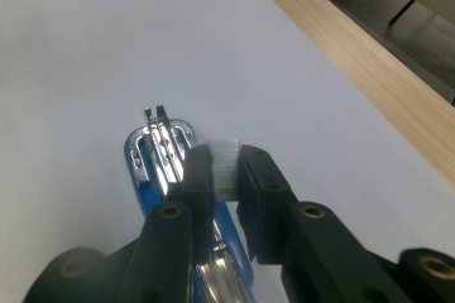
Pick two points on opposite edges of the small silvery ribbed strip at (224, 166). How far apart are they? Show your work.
Actual size ≈ 2.5 cm
Opposite edges: (224, 140), (224, 201)
Size in the image = 201 - 140 = 61 px
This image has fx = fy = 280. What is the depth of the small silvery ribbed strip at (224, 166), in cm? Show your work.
Depth = focal length · actual size / size in the image = 280 · 2.5 / 61 = 11.5 cm
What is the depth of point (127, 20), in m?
0.31
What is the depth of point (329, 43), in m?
0.33
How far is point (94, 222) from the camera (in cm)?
19.0
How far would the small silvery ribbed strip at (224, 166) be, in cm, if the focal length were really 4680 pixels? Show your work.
Depth = focal length · actual size / size in the image = 4680 · 2.5 / 61 = 191.8 cm
